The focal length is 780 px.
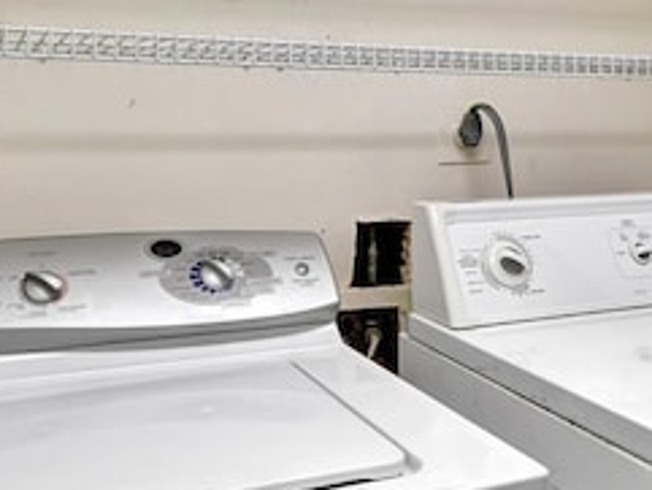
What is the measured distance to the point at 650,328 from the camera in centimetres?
132

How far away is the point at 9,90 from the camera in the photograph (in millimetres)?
1332

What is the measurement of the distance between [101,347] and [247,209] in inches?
17.6

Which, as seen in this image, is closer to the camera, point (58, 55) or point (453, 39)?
point (58, 55)

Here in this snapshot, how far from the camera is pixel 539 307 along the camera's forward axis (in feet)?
4.53

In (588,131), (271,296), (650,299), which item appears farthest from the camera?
(588,131)

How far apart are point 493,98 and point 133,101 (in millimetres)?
762

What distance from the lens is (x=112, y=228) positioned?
55.9 inches

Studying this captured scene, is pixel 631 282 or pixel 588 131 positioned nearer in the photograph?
pixel 631 282

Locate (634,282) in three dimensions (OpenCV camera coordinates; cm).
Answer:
(58, 7, 146)

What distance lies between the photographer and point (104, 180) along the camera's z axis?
1.41 metres

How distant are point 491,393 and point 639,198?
0.60 m

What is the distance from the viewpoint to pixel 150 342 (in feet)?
3.82

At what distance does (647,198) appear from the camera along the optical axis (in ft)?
5.07

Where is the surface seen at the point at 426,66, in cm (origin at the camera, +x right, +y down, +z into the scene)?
(17, -31, 129)

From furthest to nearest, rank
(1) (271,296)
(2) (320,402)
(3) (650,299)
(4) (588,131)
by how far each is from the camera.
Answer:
(4) (588,131), (3) (650,299), (1) (271,296), (2) (320,402)

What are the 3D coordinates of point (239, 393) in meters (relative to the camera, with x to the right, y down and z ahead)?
(-0.11, 0.18, 1.04)

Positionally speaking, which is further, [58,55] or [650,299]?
[650,299]

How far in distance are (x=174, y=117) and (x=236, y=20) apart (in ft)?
0.72

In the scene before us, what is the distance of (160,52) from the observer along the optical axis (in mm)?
1118

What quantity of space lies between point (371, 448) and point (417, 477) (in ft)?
0.28

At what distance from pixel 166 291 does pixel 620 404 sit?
0.65 m

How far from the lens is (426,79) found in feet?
5.23
